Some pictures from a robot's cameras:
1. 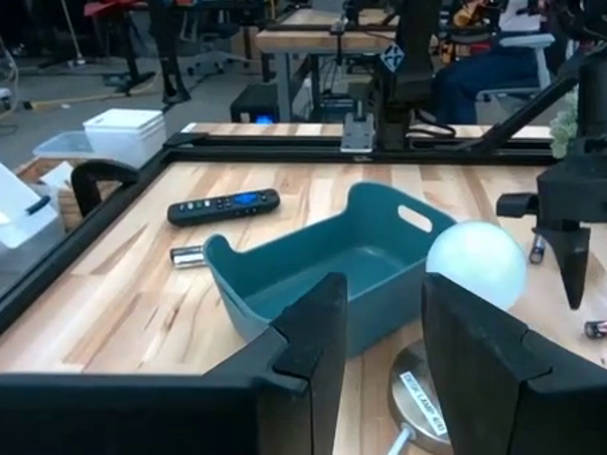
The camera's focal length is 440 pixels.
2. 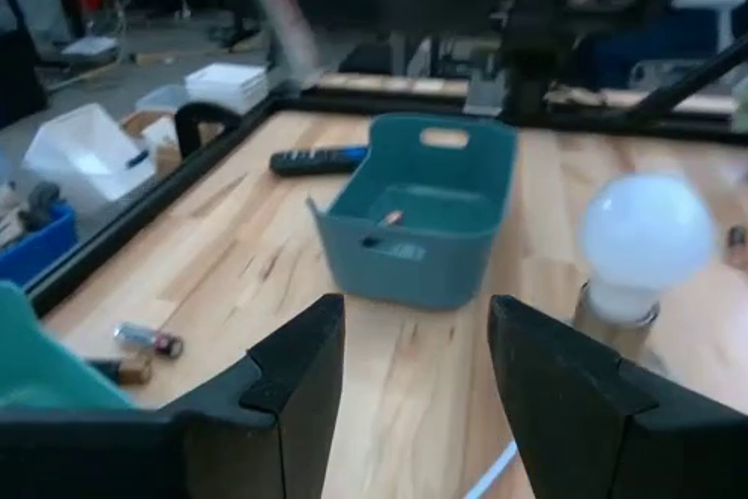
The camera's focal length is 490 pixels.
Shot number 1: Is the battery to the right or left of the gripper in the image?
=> Right
